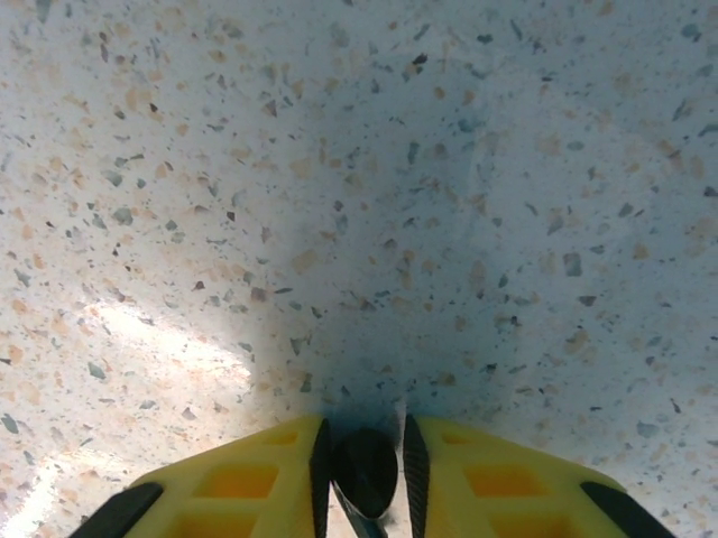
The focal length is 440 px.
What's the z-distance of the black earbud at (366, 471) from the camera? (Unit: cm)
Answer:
8.8
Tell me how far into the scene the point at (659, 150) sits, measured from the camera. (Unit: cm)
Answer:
7.3
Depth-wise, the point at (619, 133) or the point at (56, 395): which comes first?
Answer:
point at (619, 133)
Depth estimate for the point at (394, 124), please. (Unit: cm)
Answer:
7.4
